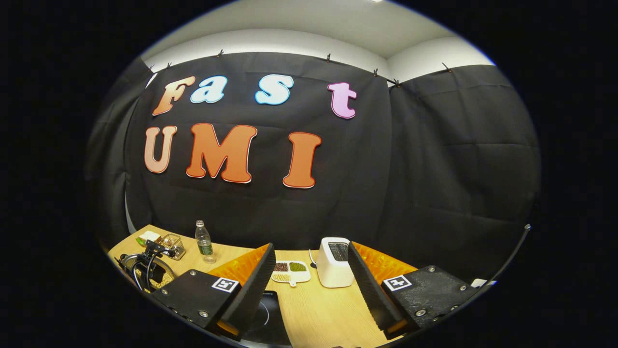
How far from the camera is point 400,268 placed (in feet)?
0.264

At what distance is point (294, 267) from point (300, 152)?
1.957 feet

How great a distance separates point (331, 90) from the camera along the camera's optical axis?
73.2cm

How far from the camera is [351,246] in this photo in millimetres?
135

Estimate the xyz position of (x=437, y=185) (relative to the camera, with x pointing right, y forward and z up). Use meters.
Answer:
(0.634, 0.571, -0.046)

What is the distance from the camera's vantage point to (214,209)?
0.646 meters

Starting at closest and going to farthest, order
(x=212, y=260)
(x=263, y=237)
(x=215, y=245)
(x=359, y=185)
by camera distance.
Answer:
(x=212, y=260) → (x=215, y=245) → (x=263, y=237) → (x=359, y=185)

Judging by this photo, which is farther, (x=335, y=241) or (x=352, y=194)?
(x=352, y=194)

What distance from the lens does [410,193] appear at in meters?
0.723

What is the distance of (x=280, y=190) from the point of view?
726mm

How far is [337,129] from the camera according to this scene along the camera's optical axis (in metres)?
0.767

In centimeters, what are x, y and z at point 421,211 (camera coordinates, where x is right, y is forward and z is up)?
(58.6, 63.6, -20.7)

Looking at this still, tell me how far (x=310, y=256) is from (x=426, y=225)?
62.4 centimetres

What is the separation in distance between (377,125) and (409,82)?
1.557ft

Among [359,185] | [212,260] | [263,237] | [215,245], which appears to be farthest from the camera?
[359,185]

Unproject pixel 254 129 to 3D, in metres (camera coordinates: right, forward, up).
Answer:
(-0.262, 0.653, 0.254)

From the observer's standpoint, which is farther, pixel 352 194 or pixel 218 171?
pixel 352 194

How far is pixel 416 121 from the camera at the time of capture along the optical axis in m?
0.692

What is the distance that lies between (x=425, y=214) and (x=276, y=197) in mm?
777

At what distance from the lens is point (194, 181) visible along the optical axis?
23.73 inches

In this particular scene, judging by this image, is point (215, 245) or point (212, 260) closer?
point (212, 260)

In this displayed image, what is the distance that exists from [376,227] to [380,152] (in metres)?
0.553

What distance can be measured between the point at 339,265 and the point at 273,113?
770 mm
